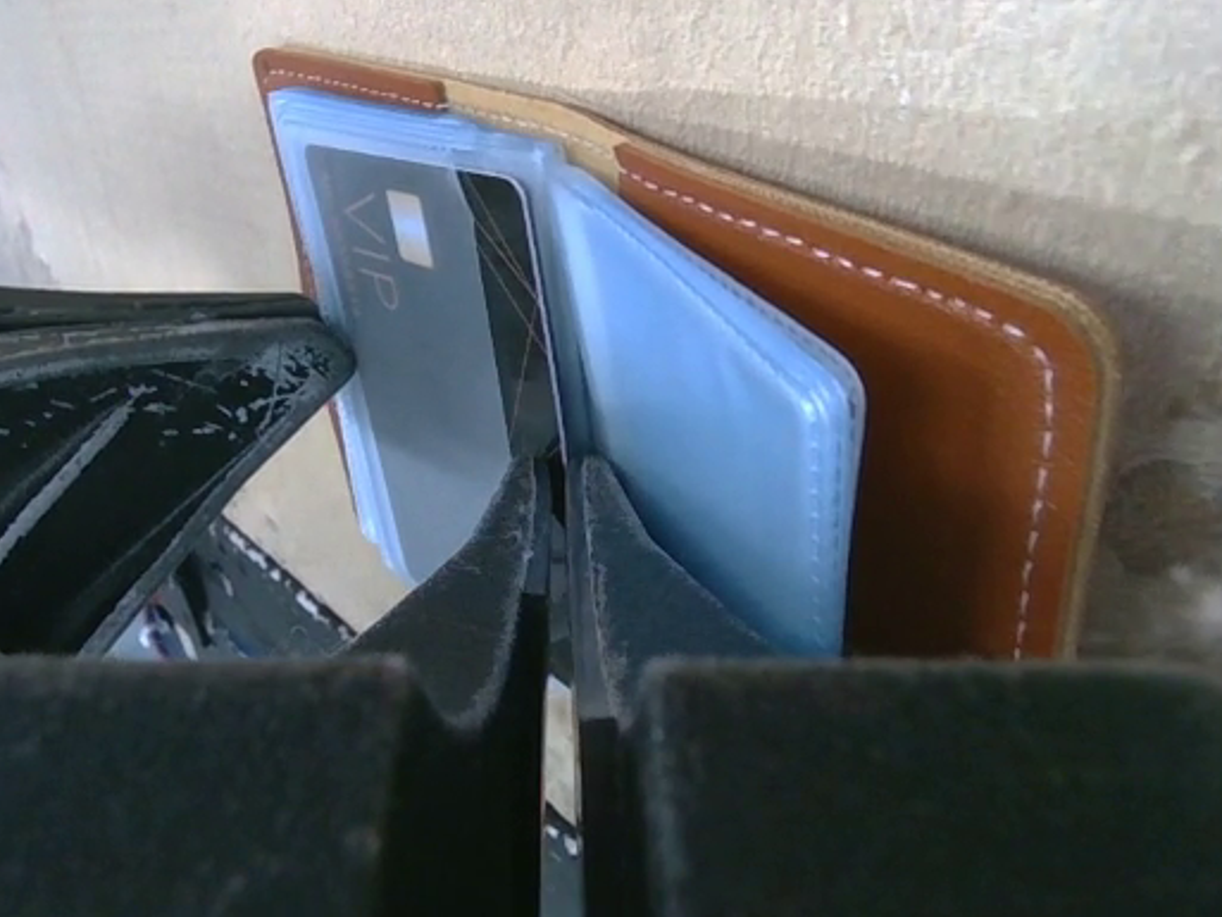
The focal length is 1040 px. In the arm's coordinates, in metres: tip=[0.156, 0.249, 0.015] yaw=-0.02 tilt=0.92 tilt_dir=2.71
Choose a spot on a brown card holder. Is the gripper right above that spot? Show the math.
Brown card holder: at (977, 346)
Going straight down, the gripper lands at: (600, 454)
Offset right in the image: about 0.055 m
Offset up in the image: about 0.047 m
Image right, in the arm's axes = (cos(yaw), sin(yaw)) = (cos(-0.02), sin(-0.02)) = (1.000, -0.020)
Image up, in the arm's axes = (-sin(yaw), cos(yaw)) = (0.020, 1.000)
Move = offset right * image right + offset up * image up = 0.055 * (1.000, -0.020) + 0.047 * (0.020, 1.000) = (0.056, 0.046) m
Target = tip + move = (0.156, 0.249) + (0.056, 0.046) = (0.212, 0.295) m
Length of the move = sqrt(0.056^2 + 0.046^2) = 0.072 m
Lined up (within 0.02 m)? 0.072 >= 0.02, so no
